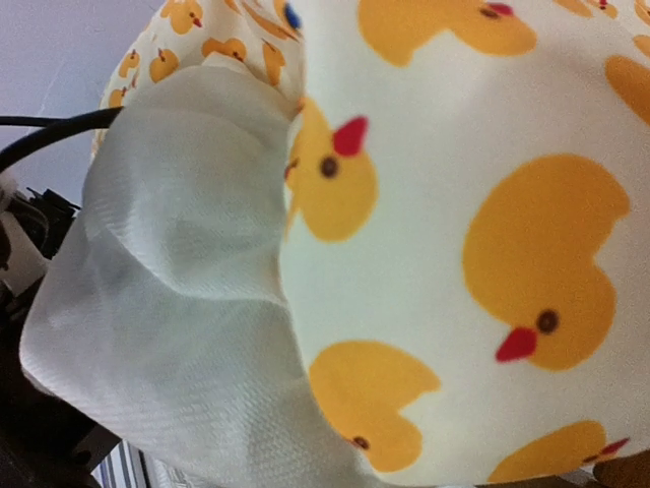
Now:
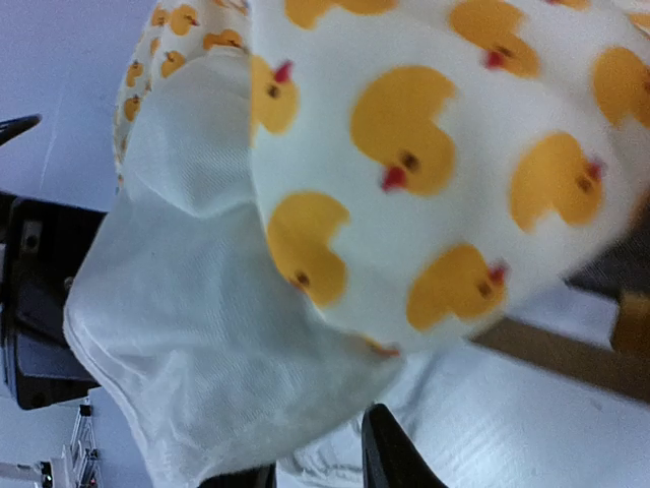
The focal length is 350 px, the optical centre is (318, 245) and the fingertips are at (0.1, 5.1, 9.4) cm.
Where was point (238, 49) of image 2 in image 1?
[241, 64]
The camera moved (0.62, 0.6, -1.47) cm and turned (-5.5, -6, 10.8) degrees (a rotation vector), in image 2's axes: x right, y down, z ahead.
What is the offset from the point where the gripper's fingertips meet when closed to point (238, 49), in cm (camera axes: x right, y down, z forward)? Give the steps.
Same point in image 1: (241, 64)
Lens distortion: too large to triangulate
Estimated depth ≈ 11.7 cm
Right of the camera ≈ -3.1 cm
Down from the camera ≈ -7.5 cm
From the fingertips = (right, down, depth) − fingertips = (-3.1, -7.5, 11.7) − (0.1, 5.1, 9.4) = (-3.2, -12.6, 2.3) cm
Would the fingertips close on that exact spot? no
